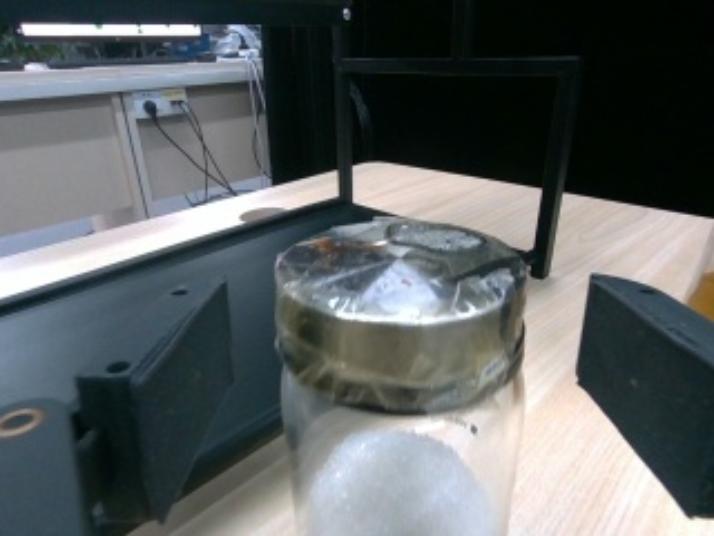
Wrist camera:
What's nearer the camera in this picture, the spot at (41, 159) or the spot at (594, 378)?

The spot at (594, 378)

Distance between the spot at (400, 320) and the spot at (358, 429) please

2.6 cm

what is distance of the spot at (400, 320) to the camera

9.1 cm

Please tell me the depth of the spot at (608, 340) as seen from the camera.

9.4 cm

